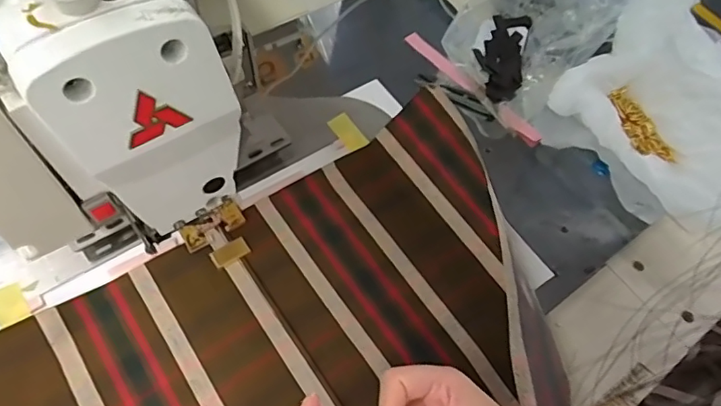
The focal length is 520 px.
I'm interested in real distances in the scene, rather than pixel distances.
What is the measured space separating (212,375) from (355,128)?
0.932ft

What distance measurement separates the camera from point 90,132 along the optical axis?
29.8cm

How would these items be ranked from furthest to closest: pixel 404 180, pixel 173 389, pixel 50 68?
pixel 404 180 > pixel 173 389 > pixel 50 68

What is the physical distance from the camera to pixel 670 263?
20.93 inches

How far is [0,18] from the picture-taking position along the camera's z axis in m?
0.28

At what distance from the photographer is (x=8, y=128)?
280 millimetres

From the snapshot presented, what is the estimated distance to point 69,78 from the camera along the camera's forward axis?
0.27 m

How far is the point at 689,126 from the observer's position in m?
0.59

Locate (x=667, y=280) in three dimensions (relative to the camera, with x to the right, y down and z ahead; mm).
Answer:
(326, 83, 523)

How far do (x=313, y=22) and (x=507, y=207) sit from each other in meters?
0.91

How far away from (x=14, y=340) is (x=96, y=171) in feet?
0.70

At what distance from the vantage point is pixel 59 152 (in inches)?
11.93

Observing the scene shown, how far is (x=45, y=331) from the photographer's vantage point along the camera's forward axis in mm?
447

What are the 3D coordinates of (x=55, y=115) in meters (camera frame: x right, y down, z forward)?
(-0.151, -0.043, 0.281)

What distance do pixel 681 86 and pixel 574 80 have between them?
14.2 centimetres

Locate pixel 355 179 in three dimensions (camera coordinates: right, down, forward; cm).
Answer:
(-0.4, -2.4, 55.4)

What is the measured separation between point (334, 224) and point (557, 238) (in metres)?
0.23

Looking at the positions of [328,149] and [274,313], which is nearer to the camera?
[274,313]

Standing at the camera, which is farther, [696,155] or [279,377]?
[696,155]

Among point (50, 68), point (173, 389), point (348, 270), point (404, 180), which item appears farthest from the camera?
point (404, 180)

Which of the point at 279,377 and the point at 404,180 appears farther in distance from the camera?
the point at 404,180

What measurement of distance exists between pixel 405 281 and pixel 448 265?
0.177 feet

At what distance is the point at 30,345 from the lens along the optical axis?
0.44m
